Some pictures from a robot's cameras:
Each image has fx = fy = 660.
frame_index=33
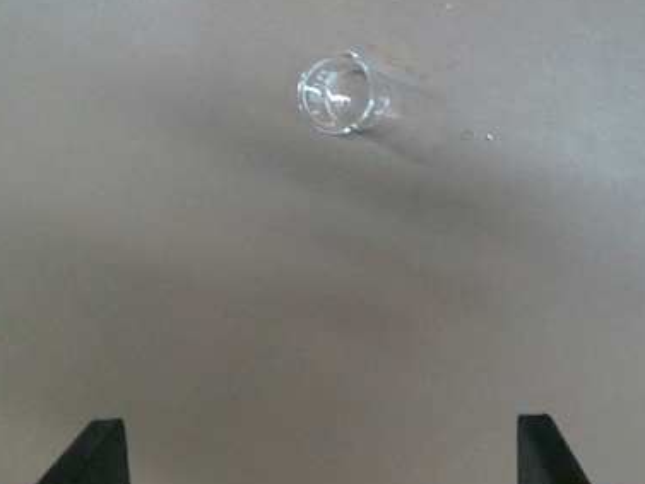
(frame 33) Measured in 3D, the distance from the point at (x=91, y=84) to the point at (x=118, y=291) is 16 centimeters.
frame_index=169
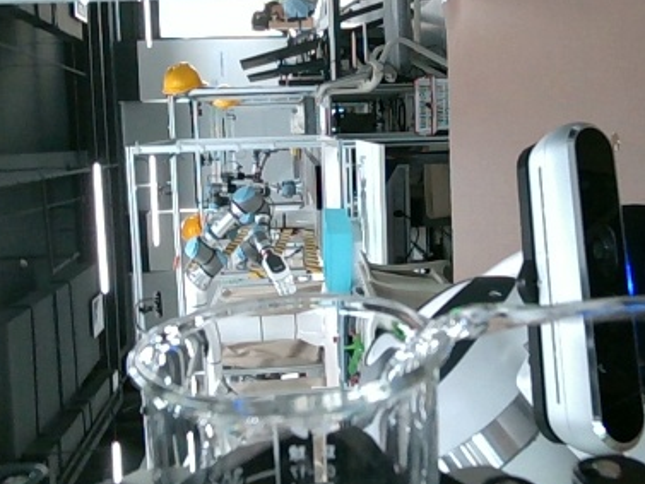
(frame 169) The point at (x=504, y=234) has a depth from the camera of 101 centimeters.
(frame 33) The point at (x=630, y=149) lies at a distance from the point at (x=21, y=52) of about 45 centimeters.
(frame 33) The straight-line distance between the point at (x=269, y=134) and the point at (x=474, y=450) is 26 centimeters.
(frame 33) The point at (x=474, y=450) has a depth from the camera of 45 centimeters.
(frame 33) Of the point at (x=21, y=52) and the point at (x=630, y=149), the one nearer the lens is the point at (x=630, y=149).
